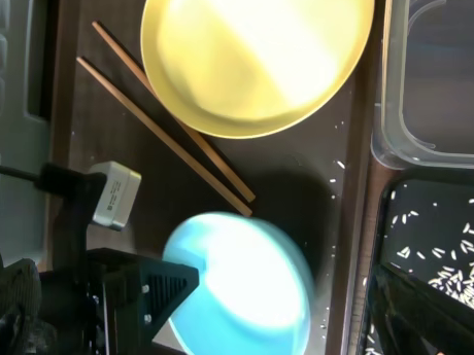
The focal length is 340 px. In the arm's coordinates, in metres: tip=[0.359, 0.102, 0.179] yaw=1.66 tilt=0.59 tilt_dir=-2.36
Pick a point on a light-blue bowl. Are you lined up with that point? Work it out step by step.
Light-blue bowl: pixel (242, 315)
Where the gripper would land: (293, 215)
Error right in the image ≈ -0.037 m
Error up in the image ≈ -0.081 m
Image right, in the arm's axes = (cos(yaw), sin(yaw)) = (cos(1.66), sin(1.66)) = (-0.089, 0.996)
Image up, in the arm's axes = (-sin(yaw), cos(yaw)) = (-0.996, -0.089)
Move = error right × image right + error up × image up = -0.037 × (-0.089, 0.996) + (-0.081) × (-0.996, -0.089) = (0.084, -0.030) m
Goal = tip + move = (0.359, 0.102) + (0.084, -0.030) = (0.443, 0.072) m
Length of the move = √(0.084² + (-0.030)²) = 0.089 m
Lined up (within 0.02 m)? 0.089 ≥ 0.02, so no
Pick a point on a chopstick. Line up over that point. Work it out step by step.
Chopstick: pixel (107, 85)
Where the gripper would land: (293, 215)
Error right in the image ≈ -0.180 m
Error up in the image ≈ 0.121 m
Image right, in the arm's axes = (cos(yaw), sin(yaw)) = (cos(1.66), sin(1.66)) = (-0.089, 0.996)
Image up, in the arm's axes = (-sin(yaw), cos(yaw)) = (-0.996, -0.089)
Move = error right × image right + error up × image up = -0.180 × (-0.089, 0.996) + 0.121 × (-0.996, -0.089) = (-0.104, -0.190) m
Goal = tip + move = (0.359, 0.102) + (-0.104, -0.190) = (0.255, -0.088) m
Length of the move = √((-0.104)² + (-0.190)²) = 0.217 m
Lined up before the move (within 0.02 m)? 0.217 ≥ 0.02, so no
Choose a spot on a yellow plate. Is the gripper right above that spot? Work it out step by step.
Yellow plate: pixel (251, 46)
Where the gripper would land: (293, 215)
Error right in the image ≈ -0.033 m
Error up in the image ≈ 0.138 m
Image right, in the arm's axes = (cos(yaw), sin(yaw)) = (cos(1.66), sin(1.66)) = (-0.089, 0.996)
Image up, in the arm's axes = (-sin(yaw), cos(yaw)) = (-0.996, -0.089)
Move = error right × image right + error up × image up = -0.033 × (-0.089, 0.996) + 0.138 × (-0.996, -0.089) = (-0.135, -0.045) m
Goal = tip + move = (0.359, 0.102) + (-0.135, -0.045) = (0.224, 0.057) m
Length of the move = √((-0.135)² + (-0.045)²) = 0.142 m
Lined up (within 0.02 m)? 0.142 ≥ 0.02, so no
